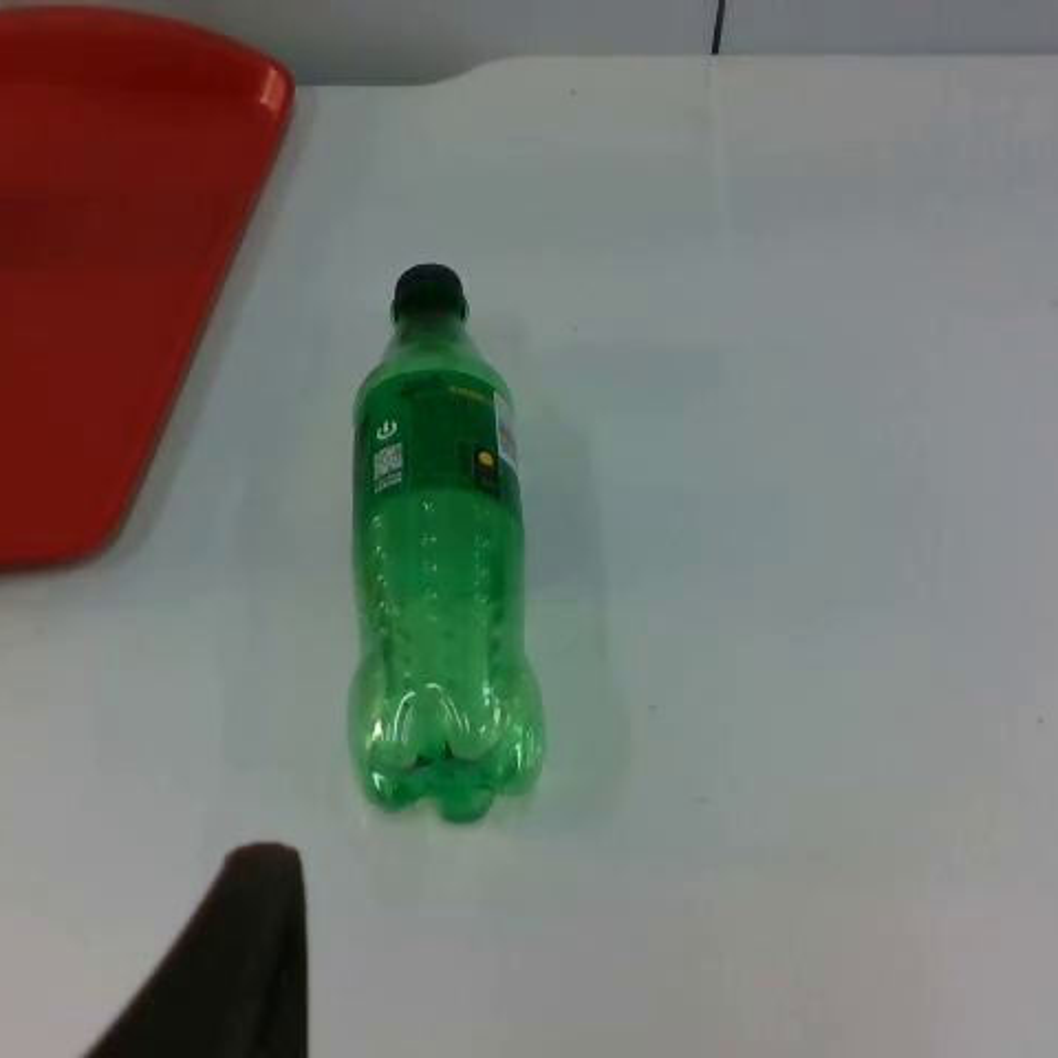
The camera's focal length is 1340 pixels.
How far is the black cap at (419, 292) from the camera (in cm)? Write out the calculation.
Actual size ≈ 2.7 cm
Endpoints: (394, 293), (461, 291)
Apparent size = sqrt((461 - 394)^2 + (293 - 291)^2) = 67 px
Distance = focal length * actual size / apparent size = 1340 * 2.7 / 67 = 54.0 cm
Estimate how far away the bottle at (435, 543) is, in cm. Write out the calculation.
Actual size ≈ 5.7 cm
Endpoints: (356, 551), (523, 535)
Apparent size = sqrt((523 - 356)^2 + (551 - 535)^2) = 168 px
Distance = focal length * actual size / apparent size = 1340 * 5.7 / 168 = 45.5 cm
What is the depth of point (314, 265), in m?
0.628
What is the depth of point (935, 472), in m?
0.519
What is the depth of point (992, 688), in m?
0.455
